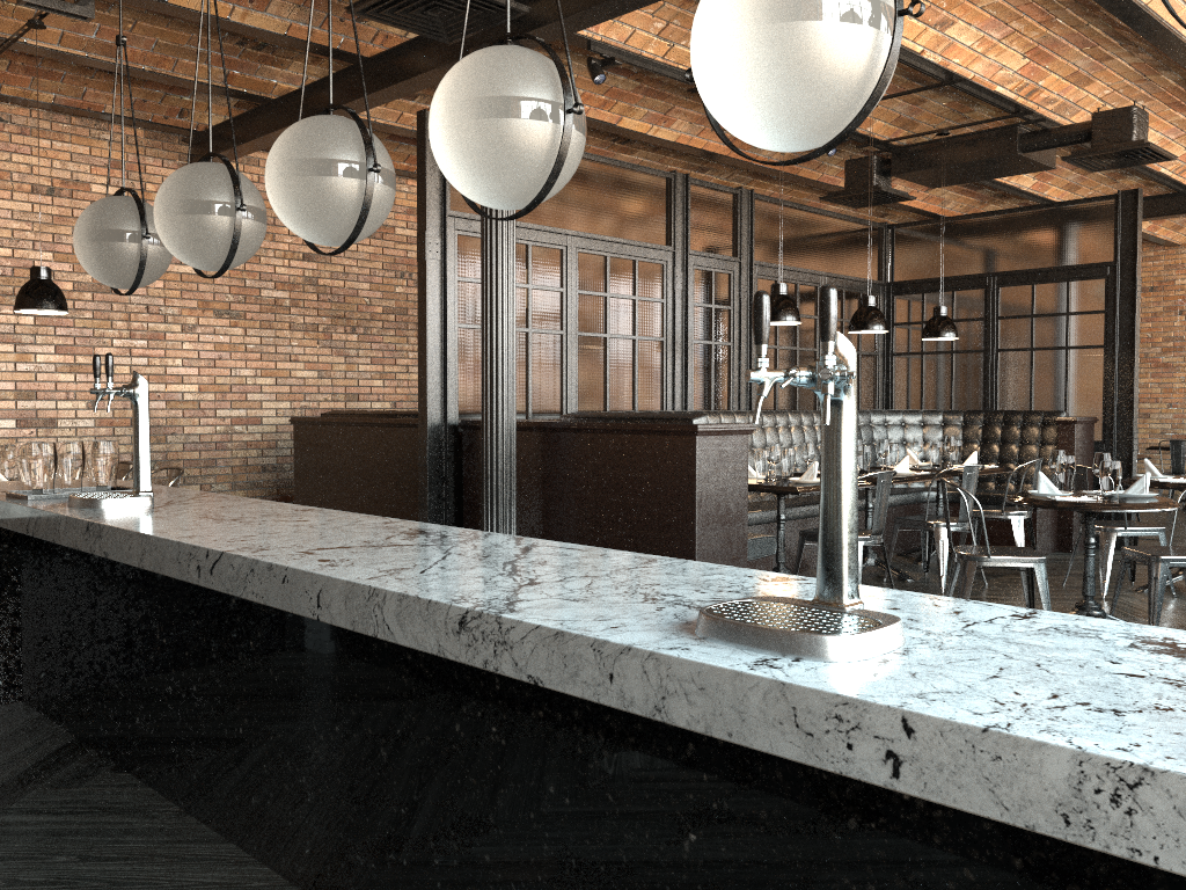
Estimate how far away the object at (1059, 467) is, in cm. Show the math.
Endpoints: (1062, 449), (1058, 489)
Real size ≈ 22.2 cm
Apparent size = √((1062 - 1058)² + (489 - 449)²) = 40 px
Focal length ≈ 1030 px
Distance = focal length × real size / apparent size = 1030 × 22.2 / 40 = 571.6 cm
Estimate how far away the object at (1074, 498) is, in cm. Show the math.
Endpoints: (1046, 498), (1103, 498)
Real size ≈ 29.9 cm
Apparent size = 1103 - 1046 = 57 px
Distance = focal length × real size / apparent size = 1030 × 29.9 / 57 = 540.3 cm
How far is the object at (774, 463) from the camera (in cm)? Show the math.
Endpoints: (775, 444), (775, 482)
Real size ≈ 24.5 cm
Apparent size = 482 - 444 = 38 px
Distance = focal length × real size / apparent size = 1030 × 24.5 / 38 = 664.1 cm
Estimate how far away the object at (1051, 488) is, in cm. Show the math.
Endpoints: (1035, 482), (1072, 495)
Real size ≈ 21.6 cm
Apparent size = √((1072 - 1035)² + (495 - 482)²) = 39 px
Distance = focal length × real size / apparent size = 1030 × 21.6 / 39 = 570.5 cm
